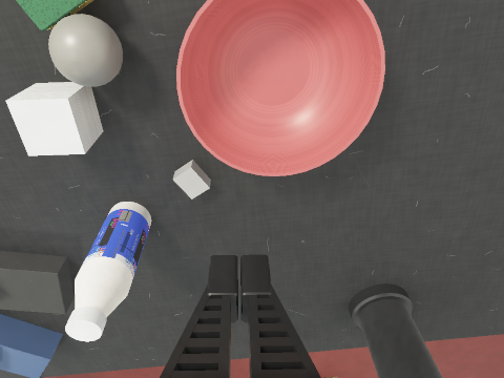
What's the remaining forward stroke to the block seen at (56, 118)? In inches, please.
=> 7.5 inches
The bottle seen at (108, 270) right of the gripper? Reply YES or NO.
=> NO
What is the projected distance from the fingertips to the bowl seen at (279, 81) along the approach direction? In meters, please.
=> 0.240 meters
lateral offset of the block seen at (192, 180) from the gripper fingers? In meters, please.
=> left 0.050 meters
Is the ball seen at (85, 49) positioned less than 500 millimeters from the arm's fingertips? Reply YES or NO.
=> YES
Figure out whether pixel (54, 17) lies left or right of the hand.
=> left
